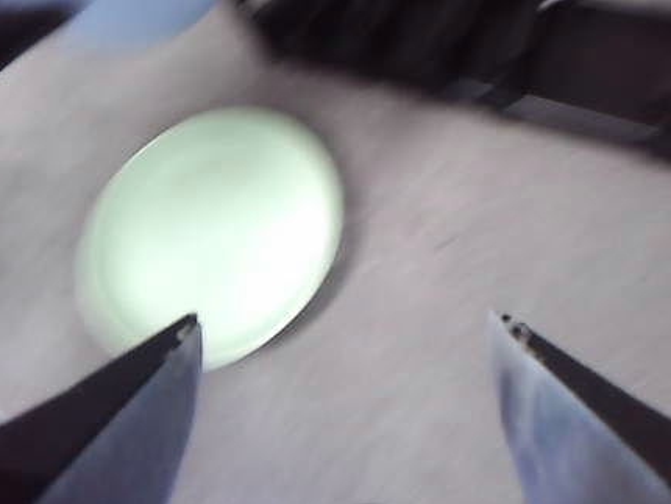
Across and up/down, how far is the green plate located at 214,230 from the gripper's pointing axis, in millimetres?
Shift 109 mm to the left and 146 mm down.

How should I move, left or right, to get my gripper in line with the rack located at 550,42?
That's right.

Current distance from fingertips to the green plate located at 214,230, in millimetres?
It's 416 mm.

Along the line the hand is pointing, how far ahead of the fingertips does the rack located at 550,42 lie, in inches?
15.9 in or so.

